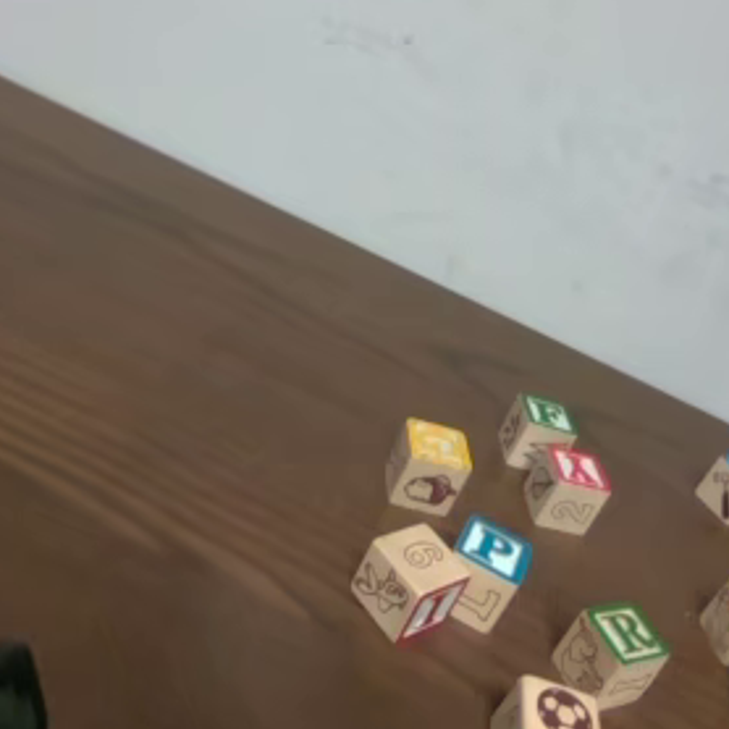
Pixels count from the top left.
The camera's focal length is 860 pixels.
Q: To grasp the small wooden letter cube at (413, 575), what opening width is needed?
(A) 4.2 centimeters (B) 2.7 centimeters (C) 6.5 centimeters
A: A
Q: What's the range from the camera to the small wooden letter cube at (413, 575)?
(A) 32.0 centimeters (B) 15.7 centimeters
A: A
